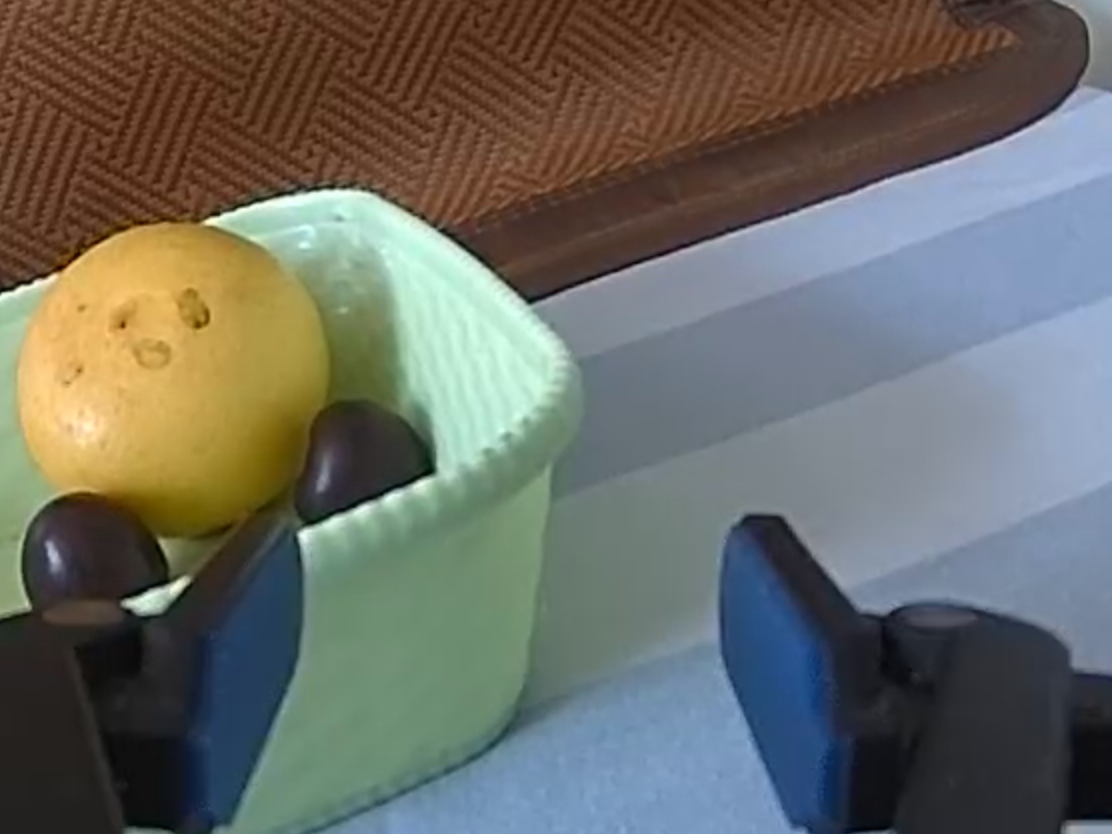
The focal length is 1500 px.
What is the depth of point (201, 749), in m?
0.094
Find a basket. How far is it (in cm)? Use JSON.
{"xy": [381, 677], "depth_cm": 19.2}
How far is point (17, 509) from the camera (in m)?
0.319
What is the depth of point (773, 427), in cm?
28.0
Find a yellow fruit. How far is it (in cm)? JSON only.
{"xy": [175, 373], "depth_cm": 27.1}
